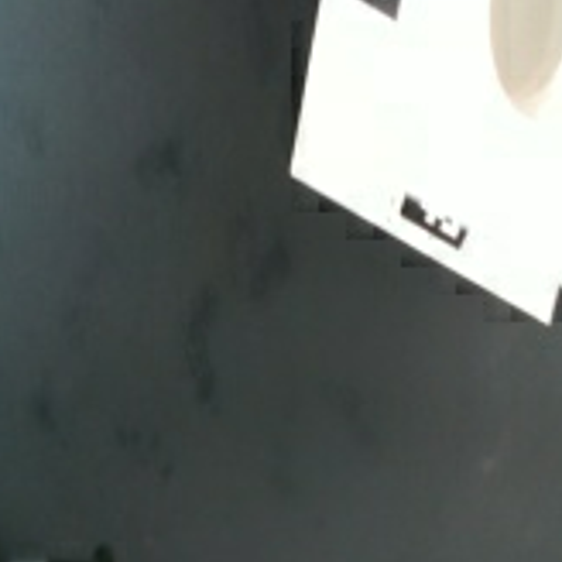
Pixel [460, 539] has a depth from the camera of 0.190 m.
distance from pixel [460, 539] to pixel [440, 440] is roughly 0.024 m
The depth of pixel [460, 436] is 0.184 m.
The actual distance between pixel [11, 197] and pixel [46, 77] is close to 0.025 m.
Pixel [440, 440] appears at a camera distance of 0.184 m.
From where the picture was taken, pixel [392, 238] is about 0.175 m away.
